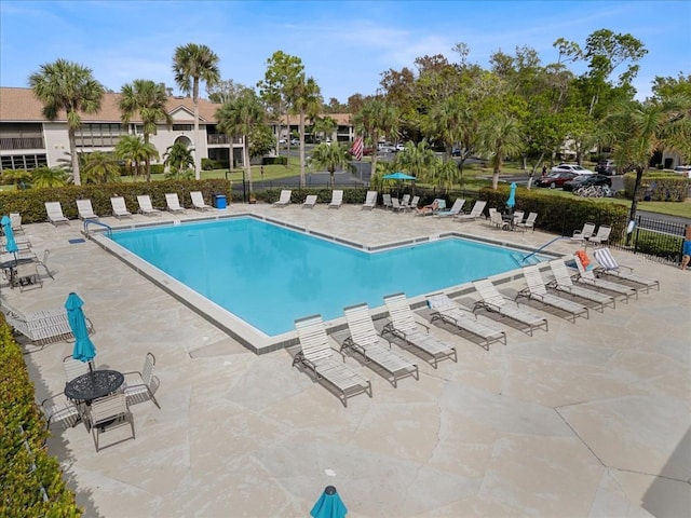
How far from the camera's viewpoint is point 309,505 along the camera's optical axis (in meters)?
5.34

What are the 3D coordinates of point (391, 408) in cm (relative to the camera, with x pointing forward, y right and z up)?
(728, 71, -231)

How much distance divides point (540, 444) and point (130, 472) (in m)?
5.39

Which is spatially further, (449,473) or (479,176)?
(479,176)

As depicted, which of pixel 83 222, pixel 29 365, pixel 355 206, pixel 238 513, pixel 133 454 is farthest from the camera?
pixel 355 206

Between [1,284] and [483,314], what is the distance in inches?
522

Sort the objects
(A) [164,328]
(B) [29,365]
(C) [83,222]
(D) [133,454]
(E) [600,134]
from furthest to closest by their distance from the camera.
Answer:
(C) [83,222], (E) [600,134], (A) [164,328], (B) [29,365], (D) [133,454]

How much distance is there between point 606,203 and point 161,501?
61.2 feet

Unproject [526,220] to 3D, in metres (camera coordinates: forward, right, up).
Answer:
(21.39, 8.22, 1.74)

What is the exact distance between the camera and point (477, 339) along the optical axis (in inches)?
388

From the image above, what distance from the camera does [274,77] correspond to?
181 ft

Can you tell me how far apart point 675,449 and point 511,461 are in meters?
2.36

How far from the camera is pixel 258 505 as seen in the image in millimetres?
5305

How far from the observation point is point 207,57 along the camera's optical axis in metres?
30.1

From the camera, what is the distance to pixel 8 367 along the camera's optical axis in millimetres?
6199

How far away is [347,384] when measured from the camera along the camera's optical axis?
24.3 ft

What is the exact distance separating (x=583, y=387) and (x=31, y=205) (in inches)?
933

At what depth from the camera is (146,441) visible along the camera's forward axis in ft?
21.1

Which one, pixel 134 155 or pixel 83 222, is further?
pixel 134 155

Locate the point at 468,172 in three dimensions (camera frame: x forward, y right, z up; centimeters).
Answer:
(4950, 1289, 914)

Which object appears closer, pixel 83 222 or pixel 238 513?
pixel 238 513

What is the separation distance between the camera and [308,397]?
24.8 feet

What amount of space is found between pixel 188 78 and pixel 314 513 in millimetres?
31517
